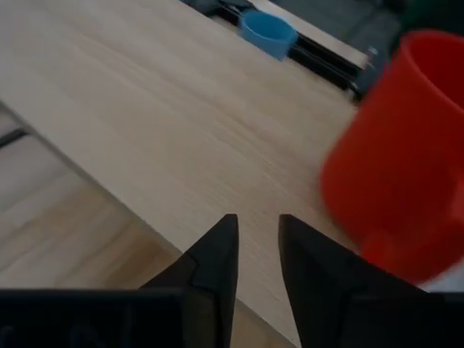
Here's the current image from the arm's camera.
Operator: To grab the handle, should the gripper move toward the left or right side of the image? Return JSON.
Robot: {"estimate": "right"}
Operator: If we want the handle and the light-blue cup less likely to touch, which way should the light-blue cup be nudged sideways in the picture, right or left? Return JSON.
Robot: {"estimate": "left"}
Operator: If one arm comes in from the left edge of the photo and another from the right, which arm is nearer to the mug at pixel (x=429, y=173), right or left? Return JSON.
Robot: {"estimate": "right"}
Operator: If the next step is backing off from the mug, which way, left or right in the camera image, should the gripper head? Return JSON.
Robot: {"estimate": "left"}
Operator: A rangefinder aimed at the handle accidentally measured the light-blue cup instead. Is the resulting reading for the handle too low or too high? Return JSON.
Robot: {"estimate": "too high"}
Operator: Flicking between left and right images of a stereo camera here, which would appear to jump more: the handle or the light-blue cup? Return JSON.
Robot: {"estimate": "the handle"}
